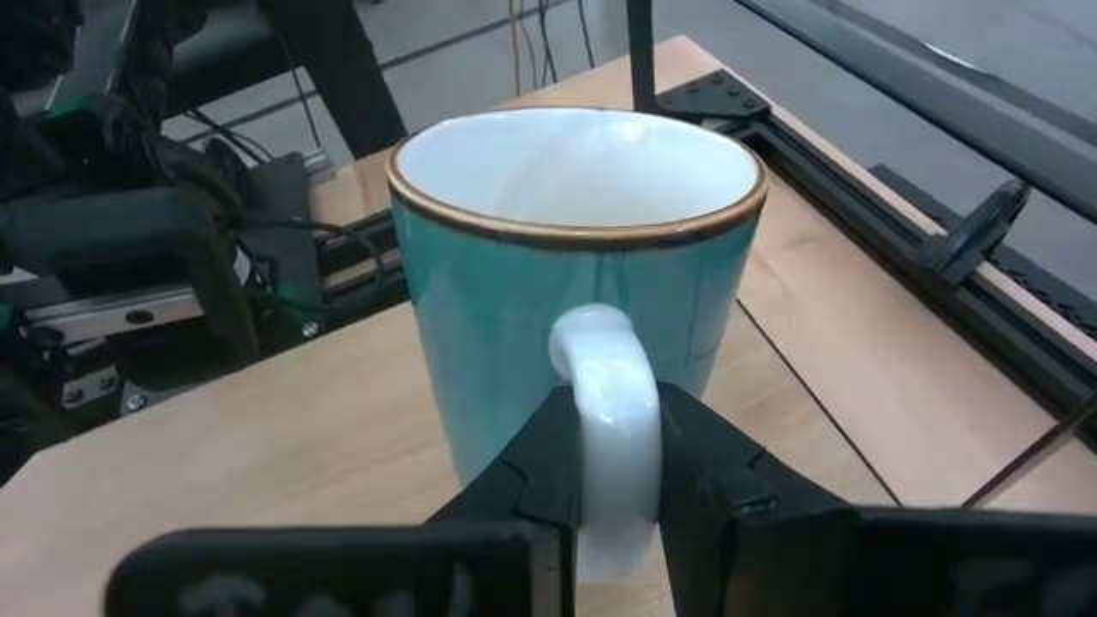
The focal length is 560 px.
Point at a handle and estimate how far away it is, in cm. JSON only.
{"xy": [595, 352], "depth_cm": 9.8}
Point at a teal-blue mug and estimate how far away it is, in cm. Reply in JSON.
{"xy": [576, 211], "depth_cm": 15.6}
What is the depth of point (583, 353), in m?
0.098
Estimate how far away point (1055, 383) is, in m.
0.240
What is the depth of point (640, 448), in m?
0.088
